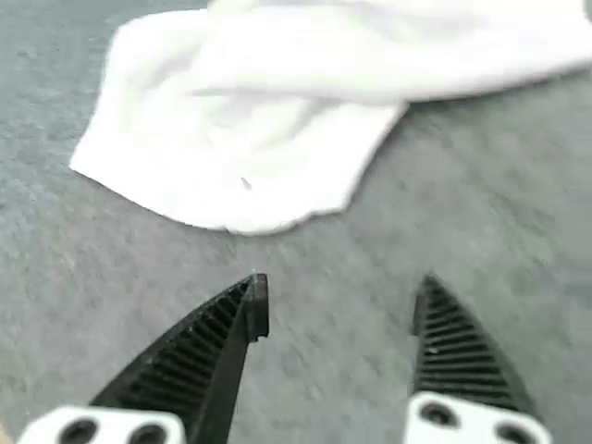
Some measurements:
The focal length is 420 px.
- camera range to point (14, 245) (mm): 254
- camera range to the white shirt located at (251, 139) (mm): 256
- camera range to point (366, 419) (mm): 234
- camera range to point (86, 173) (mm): 257
